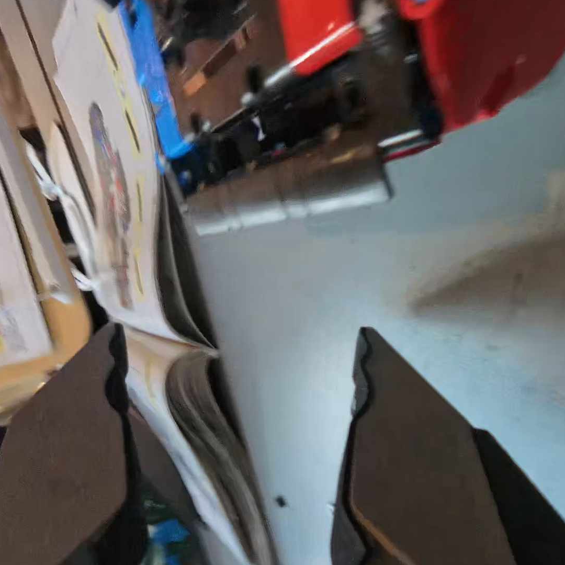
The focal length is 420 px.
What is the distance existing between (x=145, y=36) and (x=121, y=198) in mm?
236

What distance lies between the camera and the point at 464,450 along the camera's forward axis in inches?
3.25

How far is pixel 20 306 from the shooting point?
1.418 feet

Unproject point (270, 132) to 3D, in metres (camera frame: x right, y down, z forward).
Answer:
(-0.004, -0.036, 0.115)

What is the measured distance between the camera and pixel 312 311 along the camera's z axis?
19.3cm

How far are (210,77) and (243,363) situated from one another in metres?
0.187

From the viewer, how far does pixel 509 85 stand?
84mm

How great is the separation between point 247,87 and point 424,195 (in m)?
0.061

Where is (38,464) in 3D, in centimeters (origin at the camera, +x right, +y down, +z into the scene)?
(-4.6, 3.4, 7.0)

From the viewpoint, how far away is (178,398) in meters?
0.281

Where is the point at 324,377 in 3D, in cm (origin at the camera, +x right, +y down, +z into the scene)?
(1.9, 4.7, 19.8)

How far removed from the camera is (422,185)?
13.3 cm

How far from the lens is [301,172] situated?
101 millimetres

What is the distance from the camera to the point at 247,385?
0.274m

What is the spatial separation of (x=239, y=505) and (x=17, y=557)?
287 mm

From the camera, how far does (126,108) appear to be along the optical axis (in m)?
0.306
